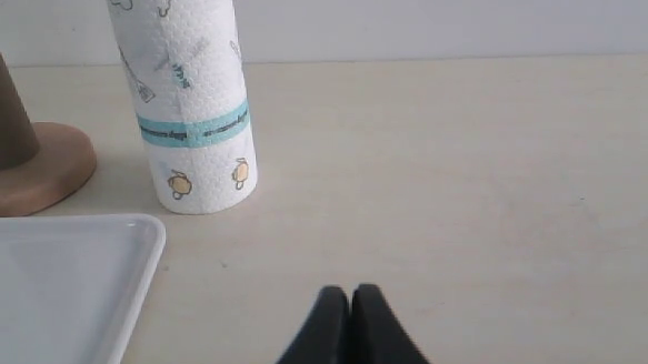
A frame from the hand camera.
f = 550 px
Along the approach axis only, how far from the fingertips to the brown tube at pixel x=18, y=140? approximately 34.2cm
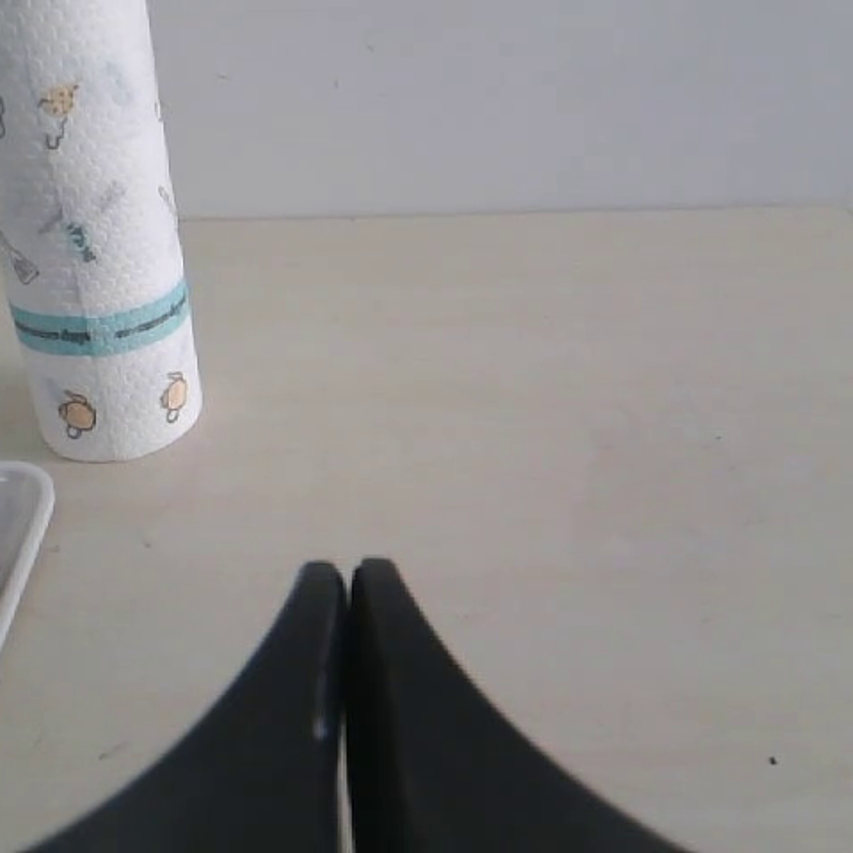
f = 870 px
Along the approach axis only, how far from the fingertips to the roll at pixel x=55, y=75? approximately 25.4cm
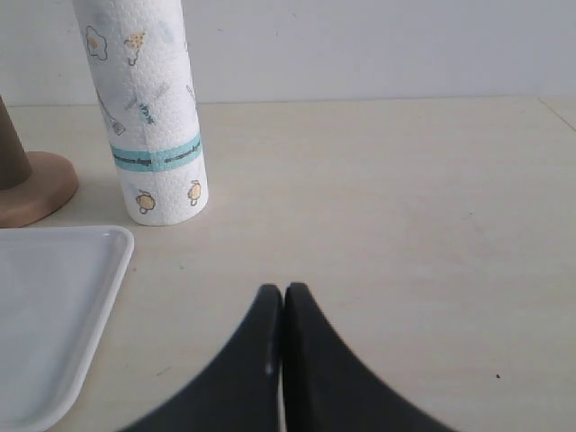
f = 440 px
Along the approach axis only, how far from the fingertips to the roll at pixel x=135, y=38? approximately 25.4cm
